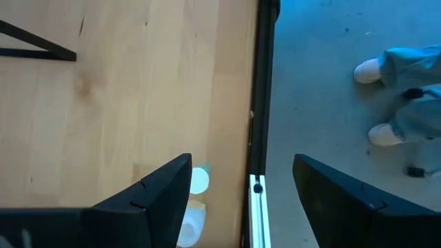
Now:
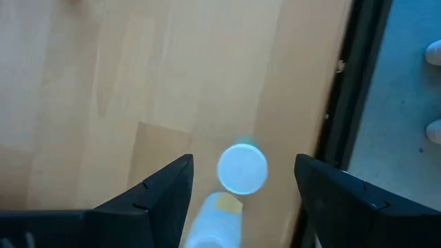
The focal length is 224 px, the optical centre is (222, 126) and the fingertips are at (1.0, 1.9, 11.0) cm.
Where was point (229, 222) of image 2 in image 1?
[196, 213]
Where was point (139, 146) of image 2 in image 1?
[135, 179]
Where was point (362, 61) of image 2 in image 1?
[262, 109]
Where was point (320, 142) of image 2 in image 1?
[247, 161]
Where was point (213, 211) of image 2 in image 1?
[188, 209]
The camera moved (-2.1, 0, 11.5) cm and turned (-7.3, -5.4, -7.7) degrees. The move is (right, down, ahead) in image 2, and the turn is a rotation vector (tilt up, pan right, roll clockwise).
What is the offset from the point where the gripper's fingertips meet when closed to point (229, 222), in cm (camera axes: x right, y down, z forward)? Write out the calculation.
In image 1: (196, 213)
Lens distortion: small
With the camera's turn undone = (196, 213) rotated by (7.3, 5.4, 7.7) degrees = (209, 178)
Disparity in y = 178 - 222 = -44 px
Pixels from centre = 178 - 126 = 52 px
Depth = (focal length · move down - pixels from centre · move ahead) / disparity = (224 · 0 - 52 · 11.5) / (-44) = (0 - 598) / (-44) = -598 / (-44) = 13.6 cm
Right of the camera = (x - centre x) · depth / focal length = (229 - 222) · 13.6 / 224 = 0.4 cm
Down from the camera = (y - centre y) · depth / focal length = (222 - 126) · 13.6 / 224 = 5.8 cm
From the fingertips = (right, down, depth) - fingertips = (0.4, 5.8, 13.6) - (1.0, 1.9, 11.0) = (-0.6, 3.9, 2.6) cm
If I closed now, would that point be between the fingertips? no
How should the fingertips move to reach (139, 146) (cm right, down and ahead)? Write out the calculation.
In image 1: (135, 179)
Lens distortion: small, but the point shifts too little to triangulate reliably
Depth by eye ≈ 18.6 cm
Right of the camera = (x - centre x) · depth / focal length = (139 - 222) · 18.6 / 224 = -6.9 cm
Down from the camera = (y - centre y) · depth / focal length = (146 - 126) · 18.6 / 224 = 1.7 cm
From the fingertips = (right, down, depth) - fingertips = (-6.9, 1.7, 18.6) - (1.0, 1.9, 11.0) = (-7.9, -0.2, 7.6) cm
If I closed now, would that point be between the fingertips? no
